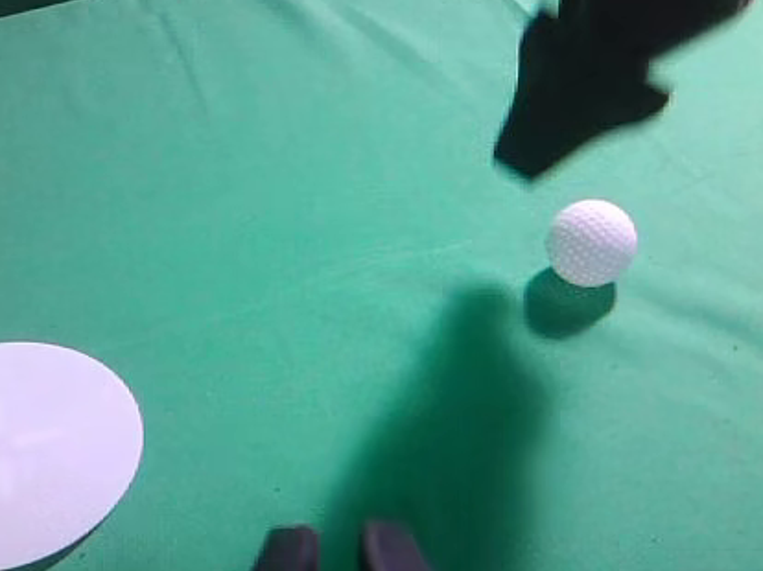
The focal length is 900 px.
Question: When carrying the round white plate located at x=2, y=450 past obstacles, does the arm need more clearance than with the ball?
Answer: yes

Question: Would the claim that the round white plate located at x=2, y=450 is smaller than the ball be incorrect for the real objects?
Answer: yes

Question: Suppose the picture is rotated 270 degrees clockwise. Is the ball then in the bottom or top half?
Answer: top

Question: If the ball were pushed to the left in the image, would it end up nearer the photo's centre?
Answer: yes

